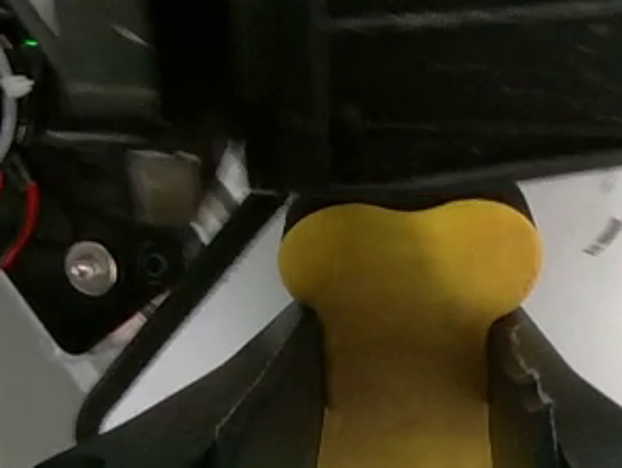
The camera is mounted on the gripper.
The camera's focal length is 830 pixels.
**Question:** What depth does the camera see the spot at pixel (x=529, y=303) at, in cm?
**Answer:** Estimated at 15.9 cm.

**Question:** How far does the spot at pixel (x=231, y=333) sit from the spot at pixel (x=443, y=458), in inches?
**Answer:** 2.0 in

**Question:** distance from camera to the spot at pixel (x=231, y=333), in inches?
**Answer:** Close to 6.7 in.

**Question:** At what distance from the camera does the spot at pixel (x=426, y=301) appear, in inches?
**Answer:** About 5.0 in.

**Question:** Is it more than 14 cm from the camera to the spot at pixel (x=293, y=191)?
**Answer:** No

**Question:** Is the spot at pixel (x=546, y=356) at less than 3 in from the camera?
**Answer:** No

